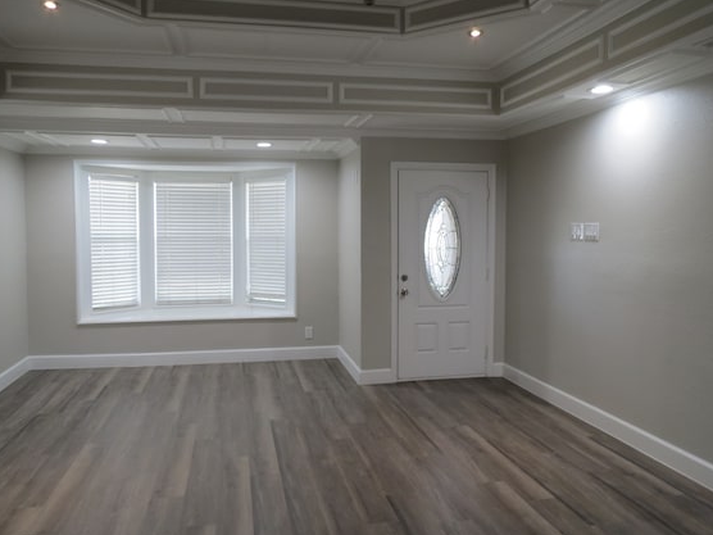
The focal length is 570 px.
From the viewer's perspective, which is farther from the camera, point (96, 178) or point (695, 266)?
point (96, 178)

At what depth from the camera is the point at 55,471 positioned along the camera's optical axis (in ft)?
11.4

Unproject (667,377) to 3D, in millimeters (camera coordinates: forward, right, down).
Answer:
(3484, 1898, 673)

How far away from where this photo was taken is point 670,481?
3269mm

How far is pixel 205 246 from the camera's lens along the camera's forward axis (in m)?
6.46

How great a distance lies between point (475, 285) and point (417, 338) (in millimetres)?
744

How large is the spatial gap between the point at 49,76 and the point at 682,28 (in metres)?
3.84

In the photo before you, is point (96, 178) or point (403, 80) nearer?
point (403, 80)

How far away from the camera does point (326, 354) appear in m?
6.32

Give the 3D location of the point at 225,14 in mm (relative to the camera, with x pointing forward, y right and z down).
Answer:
(3241, -750, -1441)

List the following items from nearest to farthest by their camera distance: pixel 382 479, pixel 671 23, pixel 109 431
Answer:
pixel 671 23
pixel 382 479
pixel 109 431

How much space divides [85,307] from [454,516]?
14.9 feet

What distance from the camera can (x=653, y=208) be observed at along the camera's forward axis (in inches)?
140

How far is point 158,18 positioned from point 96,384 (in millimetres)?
3513

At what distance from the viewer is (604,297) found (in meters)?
4.05

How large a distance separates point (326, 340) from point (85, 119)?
3.24m

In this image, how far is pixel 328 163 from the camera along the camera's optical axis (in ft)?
20.4

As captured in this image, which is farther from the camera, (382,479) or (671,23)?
(382,479)

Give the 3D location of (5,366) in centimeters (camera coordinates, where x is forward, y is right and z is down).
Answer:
(519, -319, 90)

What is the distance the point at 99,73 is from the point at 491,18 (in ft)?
8.65

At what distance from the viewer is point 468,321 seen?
5422mm

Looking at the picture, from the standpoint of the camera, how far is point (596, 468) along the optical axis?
11.3 ft

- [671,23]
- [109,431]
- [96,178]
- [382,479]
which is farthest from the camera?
[96,178]
